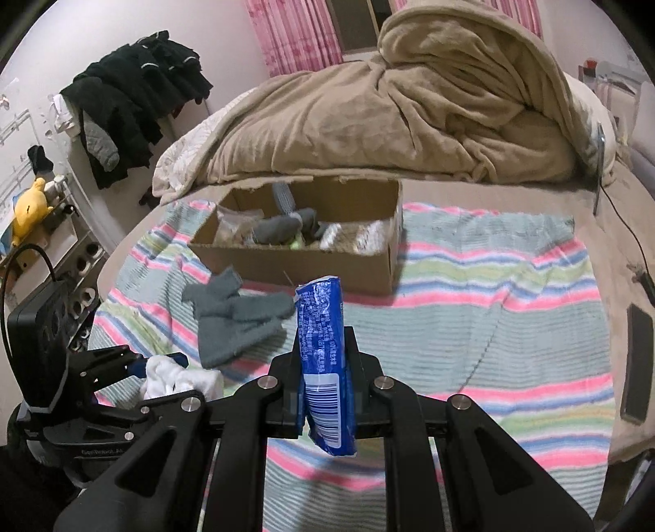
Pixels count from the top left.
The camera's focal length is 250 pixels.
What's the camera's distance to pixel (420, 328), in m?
0.208m
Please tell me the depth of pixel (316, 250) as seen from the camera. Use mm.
222mm
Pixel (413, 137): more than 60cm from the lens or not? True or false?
false
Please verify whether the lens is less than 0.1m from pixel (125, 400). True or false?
false
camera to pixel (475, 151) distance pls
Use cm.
36.6cm
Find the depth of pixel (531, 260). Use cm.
23.2cm
